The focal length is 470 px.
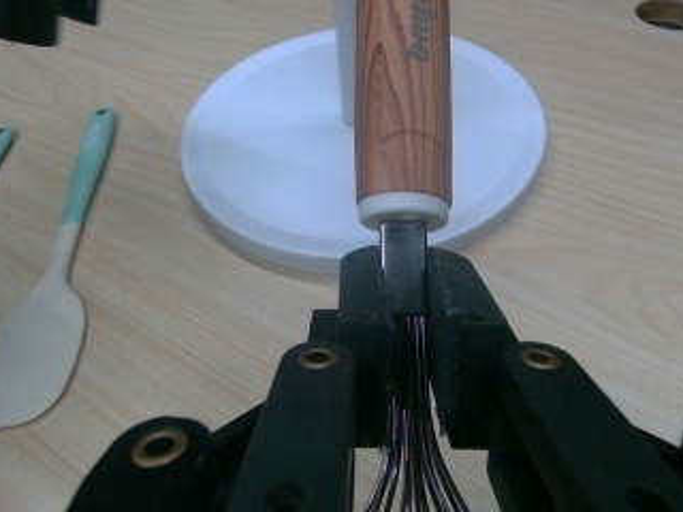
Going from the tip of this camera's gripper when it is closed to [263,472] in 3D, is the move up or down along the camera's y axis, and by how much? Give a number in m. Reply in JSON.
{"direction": "down", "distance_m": 0.016}

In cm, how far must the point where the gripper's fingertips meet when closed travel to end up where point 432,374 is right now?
3.4

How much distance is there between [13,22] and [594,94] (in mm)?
294

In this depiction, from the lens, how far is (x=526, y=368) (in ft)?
0.217

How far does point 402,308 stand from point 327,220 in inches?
5.70

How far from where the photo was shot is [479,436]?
0.073 m

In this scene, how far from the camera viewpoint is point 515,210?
22.9 cm

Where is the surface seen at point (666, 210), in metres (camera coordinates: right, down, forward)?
(0.162, -0.023, 0.222)

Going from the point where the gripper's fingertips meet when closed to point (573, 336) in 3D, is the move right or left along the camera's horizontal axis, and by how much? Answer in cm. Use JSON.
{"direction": "right", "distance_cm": 8.3}

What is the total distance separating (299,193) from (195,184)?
5.7 cm

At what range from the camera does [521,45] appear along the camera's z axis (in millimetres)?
321

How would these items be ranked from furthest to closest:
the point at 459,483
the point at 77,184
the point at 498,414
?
the point at 77,184 → the point at 459,483 → the point at 498,414

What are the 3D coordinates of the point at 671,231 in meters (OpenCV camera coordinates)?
(0.158, -0.012, 0.214)

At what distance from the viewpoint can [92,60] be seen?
0.362 m

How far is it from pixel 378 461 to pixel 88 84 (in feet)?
1.088

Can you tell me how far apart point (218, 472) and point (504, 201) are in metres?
0.192

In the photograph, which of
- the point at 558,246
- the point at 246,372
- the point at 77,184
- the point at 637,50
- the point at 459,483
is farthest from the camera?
the point at 637,50

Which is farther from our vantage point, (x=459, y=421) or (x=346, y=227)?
(x=346, y=227)

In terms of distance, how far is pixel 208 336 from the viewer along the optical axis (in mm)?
206

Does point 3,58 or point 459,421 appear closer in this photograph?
point 459,421

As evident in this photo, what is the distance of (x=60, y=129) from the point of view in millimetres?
312

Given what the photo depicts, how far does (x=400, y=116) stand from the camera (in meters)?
0.082

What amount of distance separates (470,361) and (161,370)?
0.532 feet

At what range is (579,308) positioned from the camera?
0.195 meters

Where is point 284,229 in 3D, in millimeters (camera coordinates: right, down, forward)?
(-27, -13, 225)

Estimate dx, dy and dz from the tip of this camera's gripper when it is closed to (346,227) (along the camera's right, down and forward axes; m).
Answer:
(-0.011, -0.020, 0.110)

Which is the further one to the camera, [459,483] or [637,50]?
[637,50]
